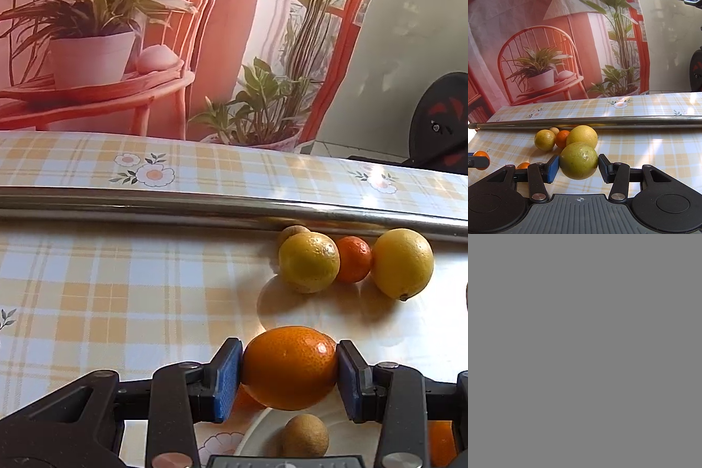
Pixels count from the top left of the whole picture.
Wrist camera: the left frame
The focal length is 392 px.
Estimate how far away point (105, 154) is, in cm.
36.4
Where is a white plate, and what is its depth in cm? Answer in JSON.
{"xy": [253, 435], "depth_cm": 18.8}
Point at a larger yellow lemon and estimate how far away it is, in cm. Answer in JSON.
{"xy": [403, 264], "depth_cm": 30.0}
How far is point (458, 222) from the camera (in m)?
0.400
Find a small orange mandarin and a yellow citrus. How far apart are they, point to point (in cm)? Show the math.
Small orange mandarin: pixel (355, 258), depth ≈ 30.6 cm
Yellow citrus: pixel (308, 262), depth ≈ 28.0 cm
Offset across the image ≈ 3.8 cm
Depth offset = 30.6 − 28.0 = 2.6 cm
Total distance = √(offset across the image² + depth offset²) = √(3.8² + 2.6²) = 4.6 cm
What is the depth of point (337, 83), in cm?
98.8
